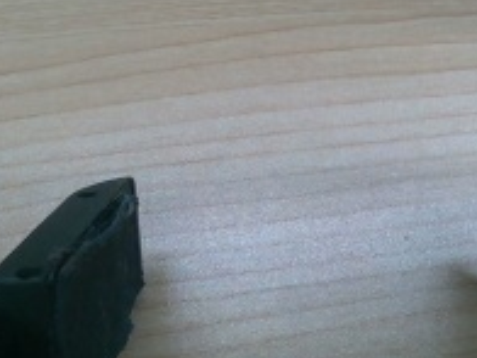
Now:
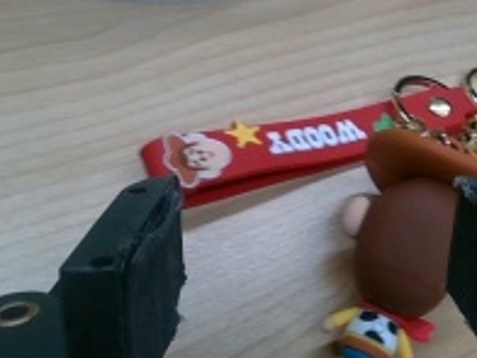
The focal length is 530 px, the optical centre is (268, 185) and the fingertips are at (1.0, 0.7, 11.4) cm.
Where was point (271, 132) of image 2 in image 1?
out of view
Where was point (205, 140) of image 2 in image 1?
out of view
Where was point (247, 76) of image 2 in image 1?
out of view
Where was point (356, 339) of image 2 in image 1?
out of view
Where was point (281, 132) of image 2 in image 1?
out of view
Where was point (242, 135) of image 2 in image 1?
out of view
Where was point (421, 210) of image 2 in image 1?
out of view
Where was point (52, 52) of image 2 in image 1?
[438, 28]
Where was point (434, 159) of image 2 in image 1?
out of view
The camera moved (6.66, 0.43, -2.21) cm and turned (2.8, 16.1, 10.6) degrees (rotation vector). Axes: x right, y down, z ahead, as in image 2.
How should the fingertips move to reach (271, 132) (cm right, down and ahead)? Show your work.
Same point in image 1: out of view, so can't triangulate
Depth by eye ≈ 15.3 cm
Right of the camera = (x − centre x) × depth / focal length = (271 − 268) × 15.3 / 530 = 0.1 cm
Down from the camera = (y − centre y) × depth / focal length = (132 − 185) × 15.3 / 530 = -1.5 cm
From the fingertips = (right, down, depth) − fingertips = (0.1, -1.5, 15.3) − (1.0, 0.7, 11.4) = (-0.9, -2.2, 3.9) cm
Between the fingers? no
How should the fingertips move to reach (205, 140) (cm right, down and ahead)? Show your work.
Same point in image 1: out of view, so can't triangulate
Depth by eye ≈ 14.4 cm
Right of the camera = (x − centre x) × depth / focal length = (205 − 268) × 14.4 / 530 = -1.7 cm
Down from the camera = (y − centre y) × depth / focal length = (140 − 185) × 14.4 / 530 = -1.2 cm
From the fingertips = (right, down, depth) − fingertips = (-1.7, -1.2, 14.4) − (1.0, 0.7, 11.4) = (-2.7, -1.9, 3.0) cm
Between the fingers? no
